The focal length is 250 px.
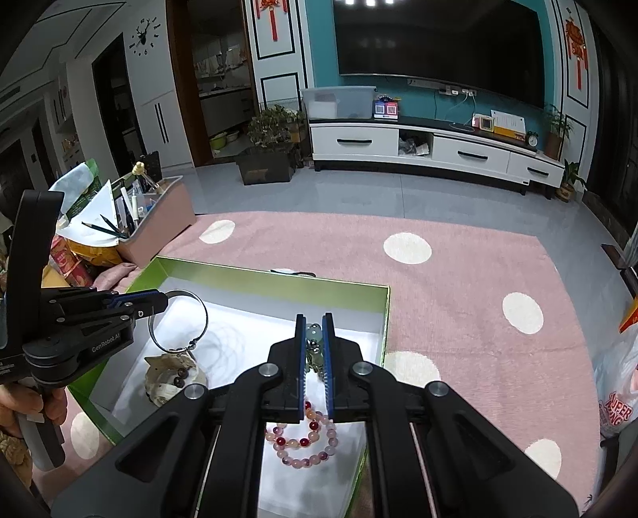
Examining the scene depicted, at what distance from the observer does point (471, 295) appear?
0.262 m

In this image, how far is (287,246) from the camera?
371mm

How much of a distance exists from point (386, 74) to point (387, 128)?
1.551ft

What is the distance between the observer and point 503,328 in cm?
21.7

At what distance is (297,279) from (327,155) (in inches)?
63.12

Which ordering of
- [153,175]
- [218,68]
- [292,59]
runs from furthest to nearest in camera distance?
[218,68] > [292,59] > [153,175]

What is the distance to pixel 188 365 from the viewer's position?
0.216 m

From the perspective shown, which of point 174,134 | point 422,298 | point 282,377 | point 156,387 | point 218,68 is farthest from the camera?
point 218,68

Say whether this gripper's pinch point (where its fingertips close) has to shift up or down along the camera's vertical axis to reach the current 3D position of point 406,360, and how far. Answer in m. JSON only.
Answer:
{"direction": "down", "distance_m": 0.063}

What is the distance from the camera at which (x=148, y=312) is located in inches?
6.72

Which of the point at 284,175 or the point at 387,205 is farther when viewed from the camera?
the point at 284,175

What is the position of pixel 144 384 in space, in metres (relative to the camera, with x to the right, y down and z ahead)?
(-0.197, 0.144, 0.203)

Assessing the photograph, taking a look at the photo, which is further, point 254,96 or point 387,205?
point 254,96

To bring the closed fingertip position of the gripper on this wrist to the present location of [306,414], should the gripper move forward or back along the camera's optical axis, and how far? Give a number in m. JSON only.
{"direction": "forward", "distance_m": 0.049}

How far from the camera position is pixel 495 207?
4.052 feet

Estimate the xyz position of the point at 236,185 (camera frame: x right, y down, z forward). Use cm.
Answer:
(-59.9, -55.8, 174.4)

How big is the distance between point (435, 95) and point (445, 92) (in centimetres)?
8.7

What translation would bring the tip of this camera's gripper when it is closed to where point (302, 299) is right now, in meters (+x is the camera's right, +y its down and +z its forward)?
(-0.014, 0.002, 0.103)

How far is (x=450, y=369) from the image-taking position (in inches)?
7.79

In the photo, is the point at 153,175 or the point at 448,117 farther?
the point at 448,117

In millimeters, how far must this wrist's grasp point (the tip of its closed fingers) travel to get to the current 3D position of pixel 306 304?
107

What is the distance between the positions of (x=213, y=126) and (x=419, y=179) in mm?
2530

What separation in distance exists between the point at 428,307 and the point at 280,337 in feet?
0.562

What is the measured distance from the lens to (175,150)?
224.6 centimetres

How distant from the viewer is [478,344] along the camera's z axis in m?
0.212

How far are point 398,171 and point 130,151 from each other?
3.886 metres

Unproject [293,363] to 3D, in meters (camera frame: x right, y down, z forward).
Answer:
(-0.008, 0.038, 0.083)
